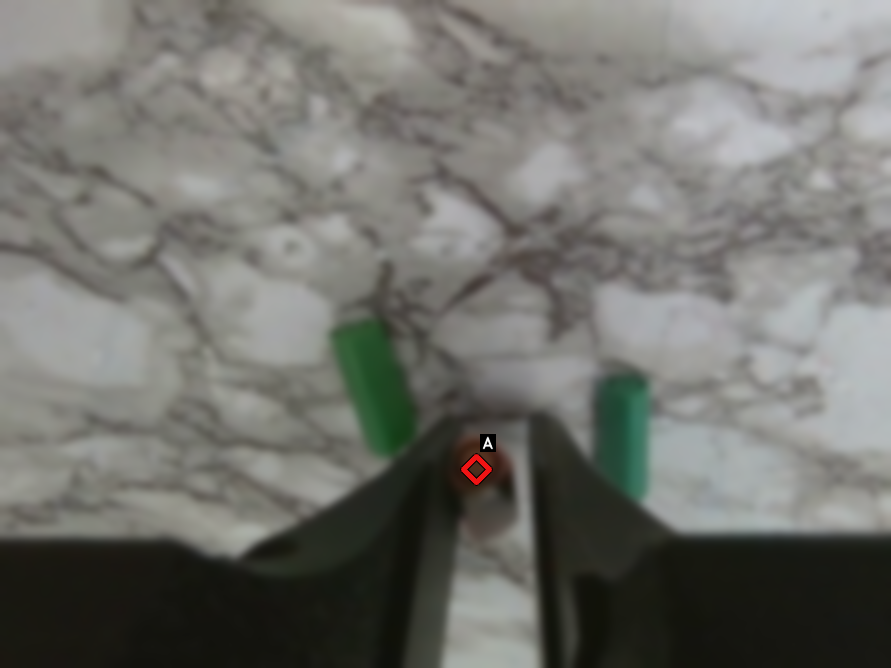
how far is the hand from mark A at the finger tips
Roughly 2.0 cm.
